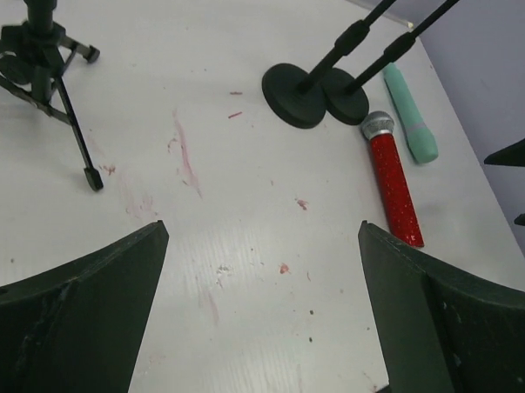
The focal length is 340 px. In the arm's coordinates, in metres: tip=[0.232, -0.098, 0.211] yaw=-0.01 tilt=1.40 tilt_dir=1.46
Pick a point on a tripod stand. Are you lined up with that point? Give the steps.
Tripod stand: pixel (31, 60)
Going straight down, the gripper lands at: (146, 301)
Offset right in the picture ≈ -0.128 m
Offset up in the picture ≈ 0.141 m
Picture right, in the arm's axes = (cos(yaw), sin(yaw)) = (cos(-0.01), sin(-0.01)) = (1.000, -0.010)
Picture up, in the arm's axes = (-sin(yaw), cos(yaw)) = (0.010, 1.000)
Move = offset right × picture right + offset up × picture up = -0.128 × (1.000, -0.010) + 0.141 × (0.010, 1.000) = (-0.127, 0.142) m
Goal = tip + move = (0.232, -0.098) + (-0.127, 0.142) = (0.105, 0.044) m
Distance to move = √((-0.127)² + 0.142²) = 0.191 m
Lined up (within 0.02 m)? 0.191 ≥ 0.02, so no
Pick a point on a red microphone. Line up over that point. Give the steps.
Red microphone: pixel (377, 127)
Going straight down, the gripper lands at: (146, 301)
Offset right in the picture ≈ 0.296 m
Offset up in the picture ≈ 0.291 m
Picture right, in the arm's axes = (cos(yaw), sin(yaw)) = (cos(-0.01), sin(-0.01)) = (1.000, -0.010)
Picture up, in the arm's axes = (-sin(yaw), cos(yaw)) = (0.010, 1.000)
Move = offset right × picture right + offset up × picture up = 0.296 × (1.000, -0.010) + 0.291 × (0.010, 1.000) = (0.299, 0.288) m
Goal = tip + move = (0.232, -0.098) + (0.299, 0.288) = (0.531, 0.190) m
Distance to move = √(0.299² + 0.288²) = 0.415 m
Lined up to begin with (within 0.02 m)? 0.415 ≥ 0.02, so no
